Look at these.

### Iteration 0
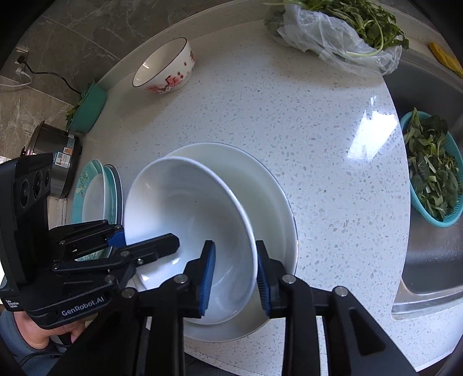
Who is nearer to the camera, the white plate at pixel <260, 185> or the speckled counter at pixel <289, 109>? white plate
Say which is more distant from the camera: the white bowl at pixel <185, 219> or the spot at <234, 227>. white bowl at pixel <185, 219>

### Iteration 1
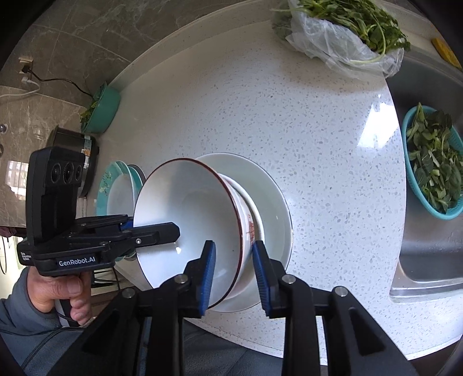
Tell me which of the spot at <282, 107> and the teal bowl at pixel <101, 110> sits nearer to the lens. spot at <282, 107>

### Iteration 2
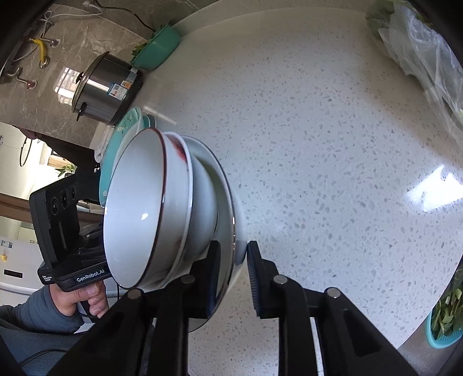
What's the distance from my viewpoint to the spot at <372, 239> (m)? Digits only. 0.089

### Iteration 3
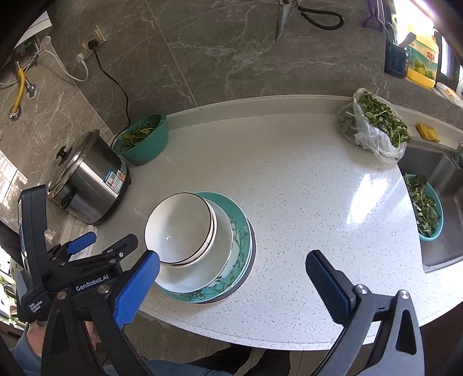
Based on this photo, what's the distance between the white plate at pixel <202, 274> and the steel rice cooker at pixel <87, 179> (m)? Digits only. 0.377
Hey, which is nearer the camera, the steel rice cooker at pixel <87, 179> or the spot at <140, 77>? steel rice cooker at pixel <87, 179>
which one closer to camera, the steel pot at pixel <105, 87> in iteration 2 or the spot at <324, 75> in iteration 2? spot at <324, 75> in iteration 2
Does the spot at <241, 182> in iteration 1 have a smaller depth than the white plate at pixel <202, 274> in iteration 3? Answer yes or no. yes
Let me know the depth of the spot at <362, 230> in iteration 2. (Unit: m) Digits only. 0.095
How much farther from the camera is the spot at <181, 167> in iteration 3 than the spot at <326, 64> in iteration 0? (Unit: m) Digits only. 0.313
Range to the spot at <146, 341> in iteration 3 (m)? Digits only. 0.957
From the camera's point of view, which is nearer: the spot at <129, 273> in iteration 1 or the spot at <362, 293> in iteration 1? spot at <362, 293> in iteration 1
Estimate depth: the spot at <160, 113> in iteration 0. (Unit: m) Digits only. 0.254
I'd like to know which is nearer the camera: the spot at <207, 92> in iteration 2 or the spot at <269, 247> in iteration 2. spot at <269, 247> in iteration 2
